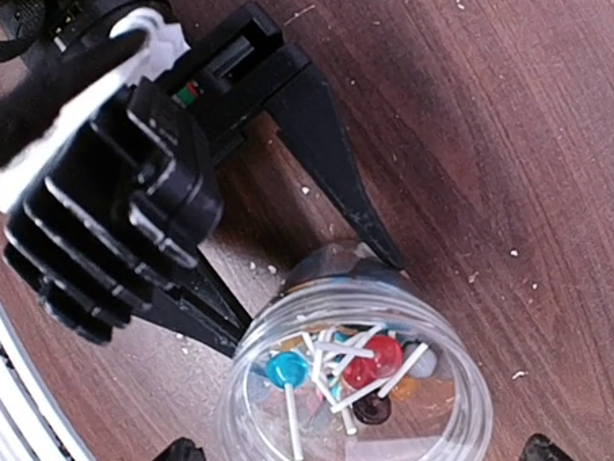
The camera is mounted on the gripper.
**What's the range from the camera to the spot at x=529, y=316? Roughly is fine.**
9 inches

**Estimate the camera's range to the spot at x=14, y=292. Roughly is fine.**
10 inches

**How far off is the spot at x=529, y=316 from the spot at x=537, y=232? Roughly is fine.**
2 inches

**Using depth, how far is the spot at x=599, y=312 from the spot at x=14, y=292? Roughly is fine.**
13 inches

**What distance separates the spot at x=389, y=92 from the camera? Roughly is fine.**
8 inches

